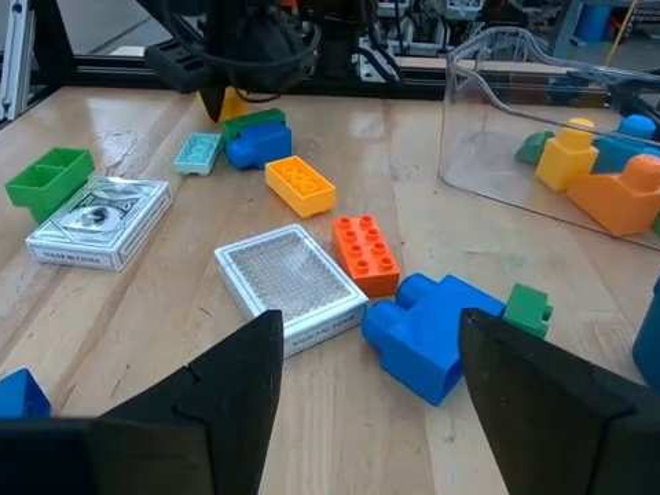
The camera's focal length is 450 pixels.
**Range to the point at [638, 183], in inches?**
13.1 in

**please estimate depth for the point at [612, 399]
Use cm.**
6.1 cm

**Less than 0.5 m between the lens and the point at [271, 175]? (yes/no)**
yes

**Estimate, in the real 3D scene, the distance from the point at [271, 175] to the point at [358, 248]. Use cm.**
12.4 cm

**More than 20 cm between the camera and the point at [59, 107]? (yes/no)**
yes

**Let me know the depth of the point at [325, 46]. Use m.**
0.549 m

